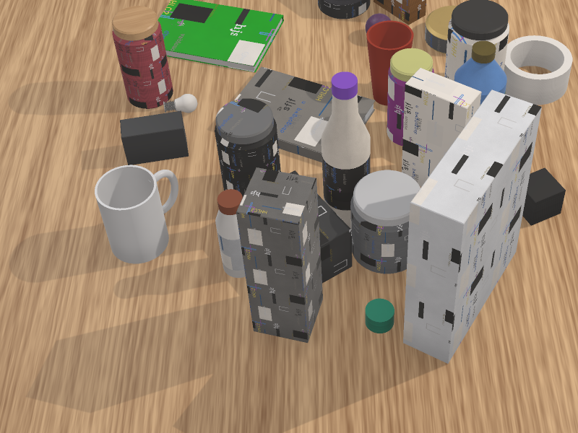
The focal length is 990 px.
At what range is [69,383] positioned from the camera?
115.7cm

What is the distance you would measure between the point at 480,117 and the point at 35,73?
0.78 meters

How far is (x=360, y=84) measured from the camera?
147.8 cm

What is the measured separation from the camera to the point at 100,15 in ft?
5.35

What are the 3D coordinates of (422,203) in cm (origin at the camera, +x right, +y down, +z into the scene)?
(13.2, -1.3, 98.2)

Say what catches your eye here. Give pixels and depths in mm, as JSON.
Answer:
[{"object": "bottle", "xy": [230, 233], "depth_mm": 1183}, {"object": "jar", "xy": [142, 57], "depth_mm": 1390}]

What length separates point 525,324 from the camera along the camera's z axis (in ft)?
3.86

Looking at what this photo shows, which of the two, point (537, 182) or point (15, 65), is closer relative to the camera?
point (537, 182)

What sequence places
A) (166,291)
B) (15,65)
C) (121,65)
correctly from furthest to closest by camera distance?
(15,65)
(121,65)
(166,291)

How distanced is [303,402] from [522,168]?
36.0 cm

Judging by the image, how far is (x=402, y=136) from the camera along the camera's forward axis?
4.477 ft

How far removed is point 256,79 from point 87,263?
39.0 centimetres

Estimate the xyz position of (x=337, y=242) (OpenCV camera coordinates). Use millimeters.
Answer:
(58, 31, 1194)

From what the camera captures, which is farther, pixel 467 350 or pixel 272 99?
pixel 272 99

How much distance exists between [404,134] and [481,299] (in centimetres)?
24.6

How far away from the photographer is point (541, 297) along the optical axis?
120.0 centimetres

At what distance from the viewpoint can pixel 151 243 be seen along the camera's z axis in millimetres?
1254

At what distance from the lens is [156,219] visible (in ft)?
4.06
